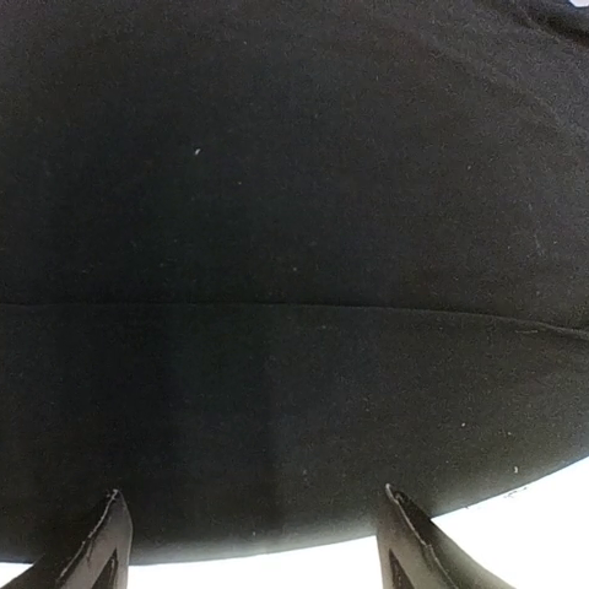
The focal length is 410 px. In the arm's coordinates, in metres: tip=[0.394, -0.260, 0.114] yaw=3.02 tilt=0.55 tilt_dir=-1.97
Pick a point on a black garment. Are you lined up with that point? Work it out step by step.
Black garment: at (279, 258)
Where the gripper would land: (218, 432)
Error right in the image ≈ 0.032 m
Error up in the image ≈ 0.085 m
Image right, in the arm's axes = (cos(yaw), sin(yaw)) = (cos(3.02), sin(3.02)) = (-0.993, 0.121)
Image up, in the arm's axes = (-sin(yaw), cos(yaw)) = (-0.121, -0.993)
Move = error right * image right + error up * image up = 0.032 * (-0.993, 0.121) + 0.085 * (-0.121, -0.993) = (-0.042, -0.081) m
Target = tip + move = (0.394, -0.260) + (-0.042, -0.081) = (0.352, -0.341) m
Distance to move = sqrt((-0.042)^2 + (-0.081)^2) = 0.091 m
Lined up (within 0.02 m)? 0.091 >= 0.02, so no
